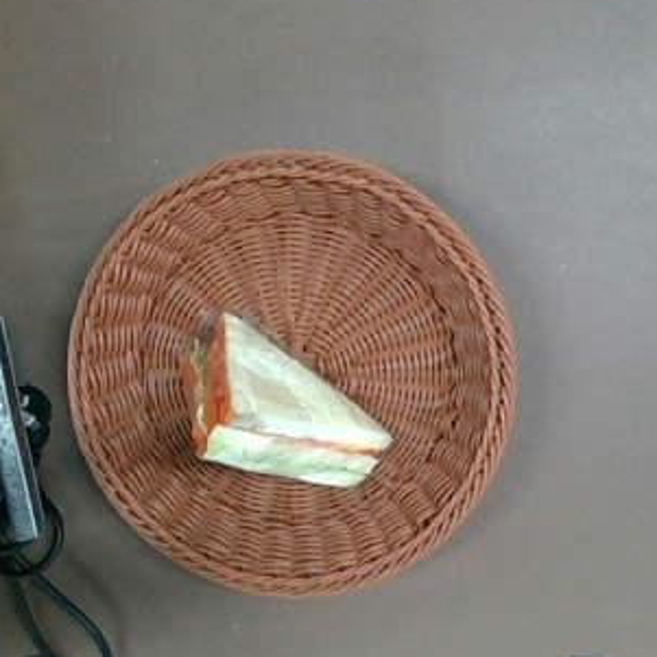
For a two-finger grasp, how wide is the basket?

Around 291 mm

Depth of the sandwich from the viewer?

Around 509 mm

